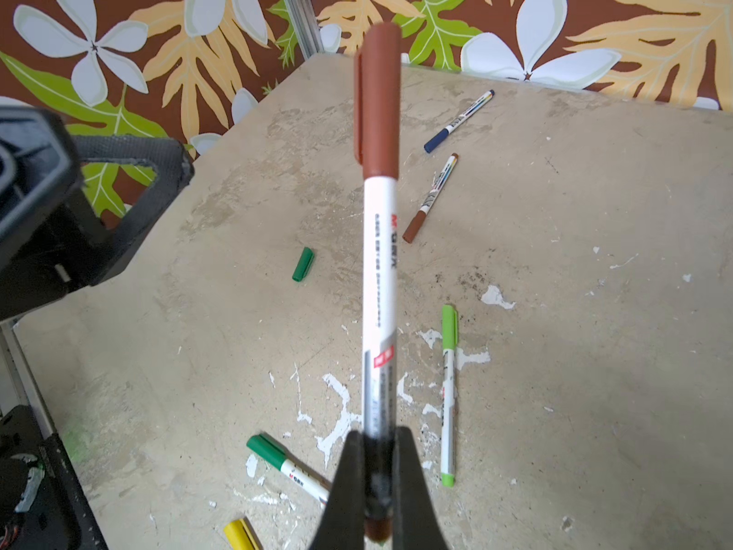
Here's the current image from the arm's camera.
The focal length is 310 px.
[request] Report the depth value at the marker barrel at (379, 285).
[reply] approx. 8.9 centimetres
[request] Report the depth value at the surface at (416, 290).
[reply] approx. 33.2 centimetres
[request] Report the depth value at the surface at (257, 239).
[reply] approx. 42.8 centimetres
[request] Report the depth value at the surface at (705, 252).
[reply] approx. 27.9 centimetres
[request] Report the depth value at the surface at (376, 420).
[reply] approx. 8.9 centimetres
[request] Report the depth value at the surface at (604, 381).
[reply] approx. 25.0 centimetres
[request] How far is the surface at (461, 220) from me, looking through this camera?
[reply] approx. 36.2 centimetres
